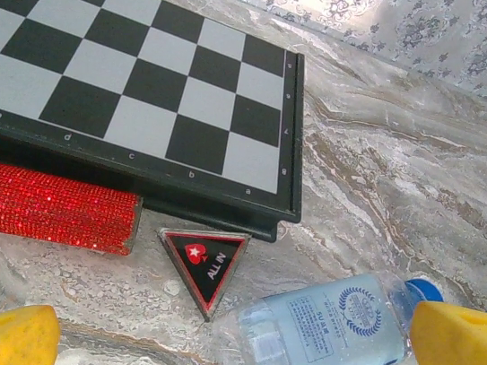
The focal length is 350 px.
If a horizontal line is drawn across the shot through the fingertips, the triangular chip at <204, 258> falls above it.
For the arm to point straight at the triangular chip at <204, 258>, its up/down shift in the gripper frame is 7.4cm down.
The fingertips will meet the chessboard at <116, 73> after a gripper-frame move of 8.2cm left, 4.0cm up and 19.0cm forward.
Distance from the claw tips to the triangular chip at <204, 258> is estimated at 15.0cm.
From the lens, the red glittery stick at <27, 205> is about 18.9cm away.
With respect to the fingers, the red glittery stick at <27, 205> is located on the left.
